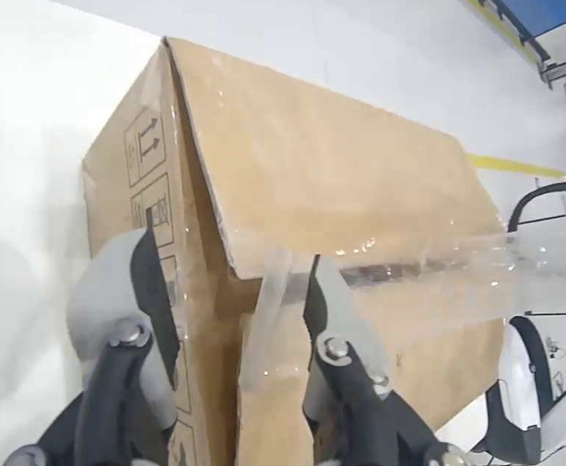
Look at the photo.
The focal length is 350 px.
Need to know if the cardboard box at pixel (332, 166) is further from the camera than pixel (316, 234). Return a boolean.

True

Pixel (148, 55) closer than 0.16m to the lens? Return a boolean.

False

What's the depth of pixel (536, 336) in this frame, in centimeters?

189.8cm

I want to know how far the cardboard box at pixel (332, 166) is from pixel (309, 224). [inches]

1.9in

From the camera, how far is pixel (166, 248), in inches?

6.2in

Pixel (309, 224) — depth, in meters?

0.168m

